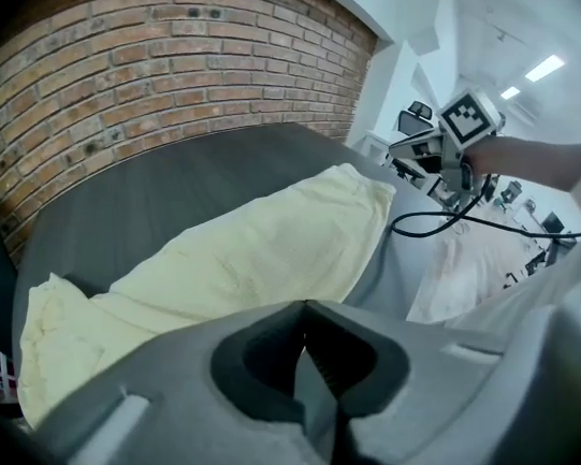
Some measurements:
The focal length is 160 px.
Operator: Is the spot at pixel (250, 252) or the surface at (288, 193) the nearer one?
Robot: The spot at pixel (250, 252)
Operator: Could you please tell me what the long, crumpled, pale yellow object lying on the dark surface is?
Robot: A piece of fabric
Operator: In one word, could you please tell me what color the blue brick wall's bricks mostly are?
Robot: Orange
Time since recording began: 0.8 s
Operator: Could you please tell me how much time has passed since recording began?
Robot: It has been 0.8 seconds since recording began.
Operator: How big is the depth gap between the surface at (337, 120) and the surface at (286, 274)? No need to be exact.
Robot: 723 millimeters
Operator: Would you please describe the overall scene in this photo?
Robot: A wide-angle view from a gripper shows a piece of cloth spread across a dark tabletop beside a wall. On the right, an arm extends toward another device with a black-and-white square marker and a cable. Bright ceiling lights and a cluttered room are visible in the background.
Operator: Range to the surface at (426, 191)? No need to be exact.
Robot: 789 millimeters
